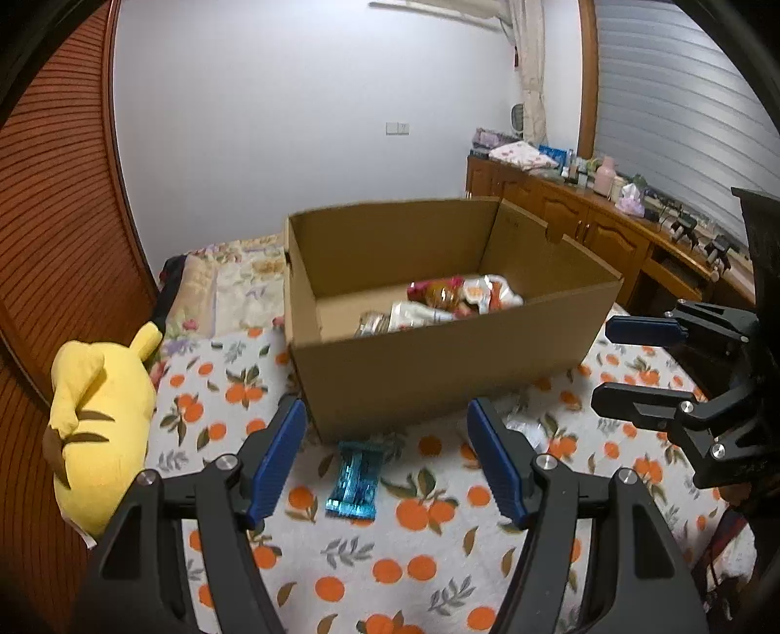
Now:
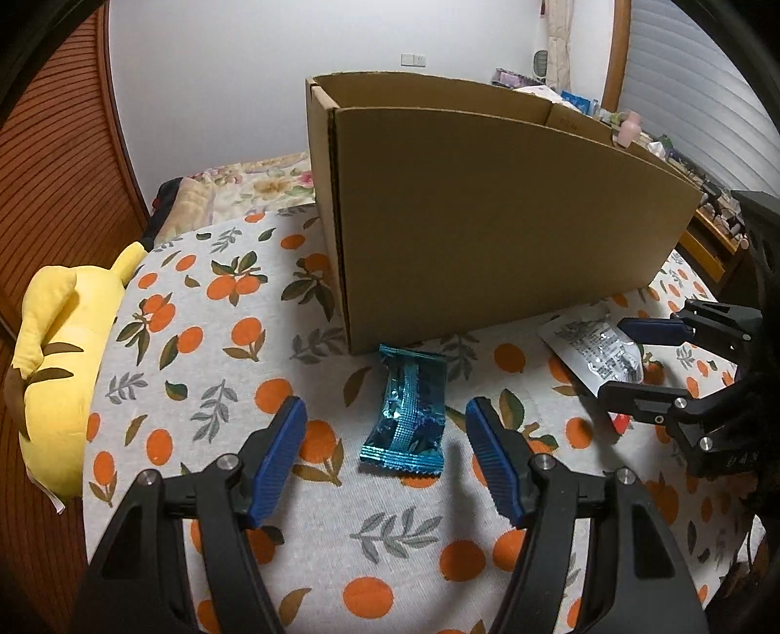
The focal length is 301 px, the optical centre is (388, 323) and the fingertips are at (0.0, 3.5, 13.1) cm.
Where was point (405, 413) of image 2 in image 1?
[350, 483]
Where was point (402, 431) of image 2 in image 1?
[349, 493]
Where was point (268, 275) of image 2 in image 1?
[268, 386]
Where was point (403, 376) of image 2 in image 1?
[351, 462]
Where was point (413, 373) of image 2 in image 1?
[357, 460]
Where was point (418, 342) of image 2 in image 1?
[367, 436]
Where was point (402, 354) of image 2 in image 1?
[353, 447]
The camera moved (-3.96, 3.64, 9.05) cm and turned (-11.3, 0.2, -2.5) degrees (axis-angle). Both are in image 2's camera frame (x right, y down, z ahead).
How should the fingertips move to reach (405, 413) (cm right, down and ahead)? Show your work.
Match in image 1: (350, 483)
Lens distortion: too large to triangulate
Depth by eye ≈ 12.3 cm
Right of the camera = (x - centre x) · depth / focal length = (405 - 388) · 12.3 / 301 = 0.7 cm
Down from the camera = (y - centre y) · depth / focal length = (413 - 323) · 12.3 / 301 = 3.7 cm
Offset = (right, down, depth) - fingertips = (0.7, 3.7, 12.3) - (0.0, 3.5, 13.1) = (0.7, 0.2, -0.8) cm
Between the fingers? yes
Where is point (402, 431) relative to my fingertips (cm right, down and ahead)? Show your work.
Match in image 1: (349, 493)
Lens distortion: too large to triangulate
Depth by eye ≈ 12.0 cm
Right of the camera ≈ 0.6 cm
Down from the camera ≈ 4.5 cm
Offset = (right, down, depth) - fingertips = (0.6, 4.5, 12.0) - (0.0, 3.5, 13.1) = (0.6, 1.0, -1.1) cm
Between the fingers? yes
